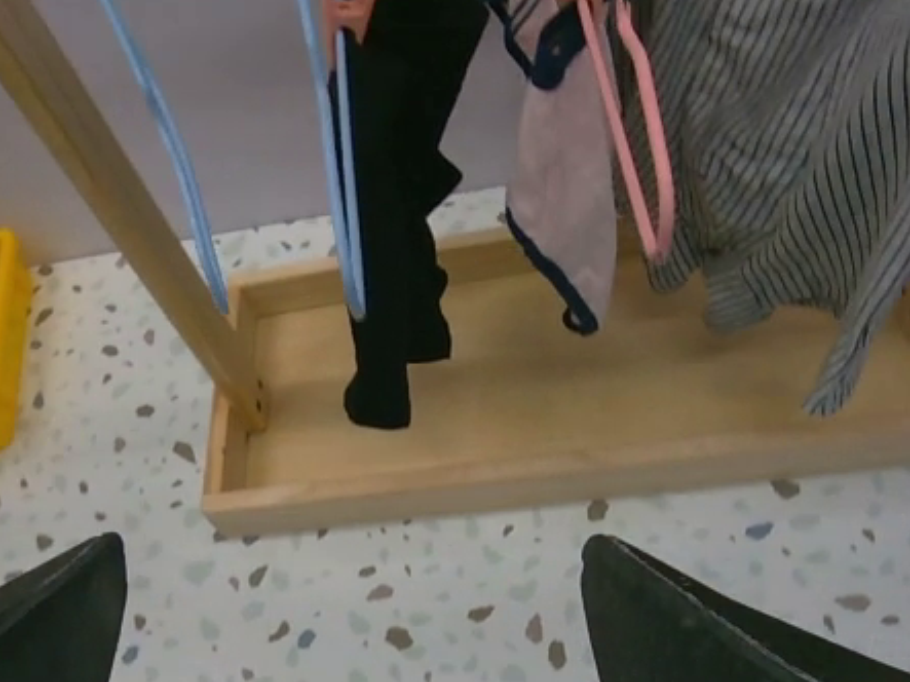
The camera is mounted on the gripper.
### right or left: to end up in the horizontal centre of the frame, which way does the striped garment at column 818, row 138 move?
Left.

### Is the pale garment at column 559, row 177 to the right of the tool center point of the end effector? (Y/N)
Y.

### Is advancing the gripper 70 cm too little to take its fingertips up to the striped garment at column 818, row 138? (Y/N)
N.

